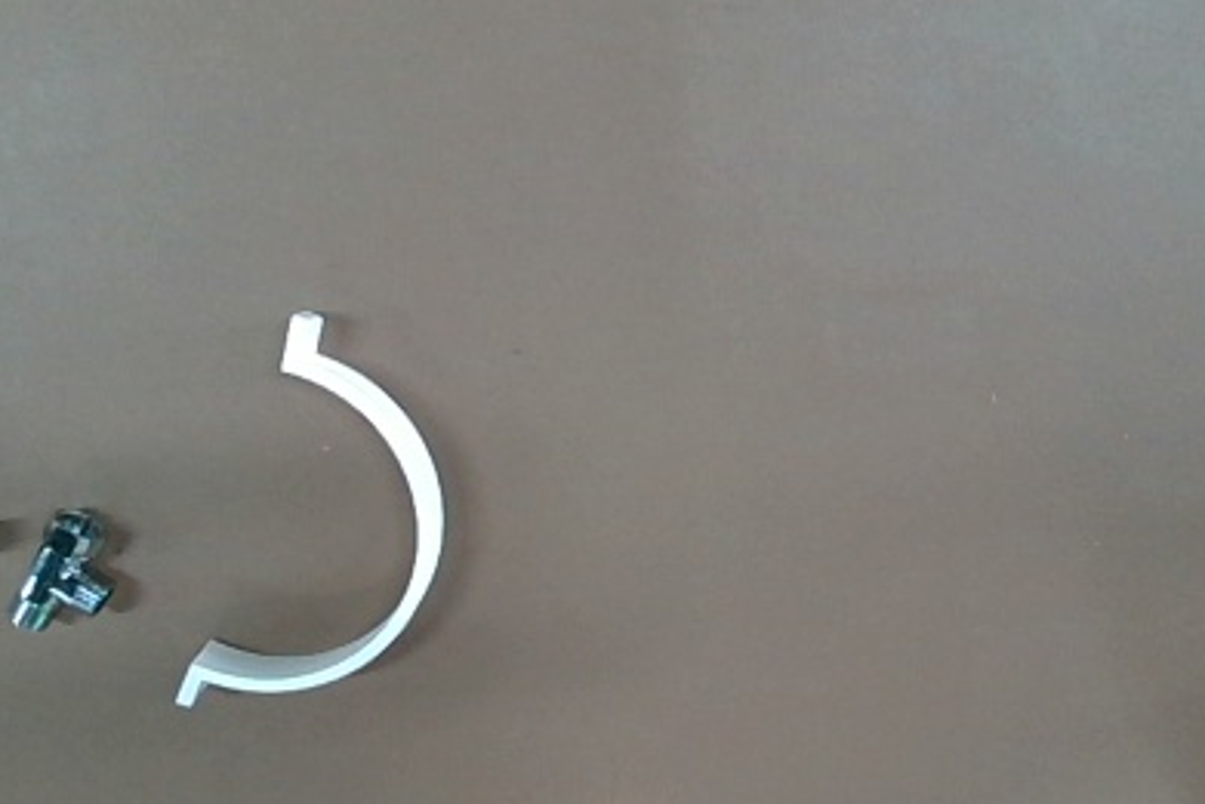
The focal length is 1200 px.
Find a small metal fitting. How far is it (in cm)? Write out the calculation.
Location: (63, 580)
Edge pixels: (48, 628), (98, 518)
Span in the image = √((98 - 48)² + (628 - 518)²) = 121 px
Physical span ≈ 5.9 cm
Distance = focal length × physical span / span in the image = 1200 × 5.9 / 121 = 58.5 cm
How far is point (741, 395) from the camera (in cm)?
54.6
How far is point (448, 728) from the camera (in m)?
0.581
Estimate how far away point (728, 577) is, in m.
0.564
